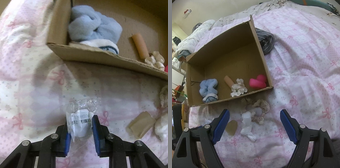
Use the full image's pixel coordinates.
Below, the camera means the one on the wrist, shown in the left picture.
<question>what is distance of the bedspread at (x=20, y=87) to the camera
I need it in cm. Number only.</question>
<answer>12.0</answer>
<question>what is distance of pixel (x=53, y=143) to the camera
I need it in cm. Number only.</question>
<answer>6.6</answer>
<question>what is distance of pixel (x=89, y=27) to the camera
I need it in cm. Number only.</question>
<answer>11.1</answer>
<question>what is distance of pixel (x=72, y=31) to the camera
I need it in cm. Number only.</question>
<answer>11.8</answer>
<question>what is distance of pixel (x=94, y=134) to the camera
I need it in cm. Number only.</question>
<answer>8.5</answer>
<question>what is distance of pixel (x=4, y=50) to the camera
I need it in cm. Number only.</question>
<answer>12.4</answer>
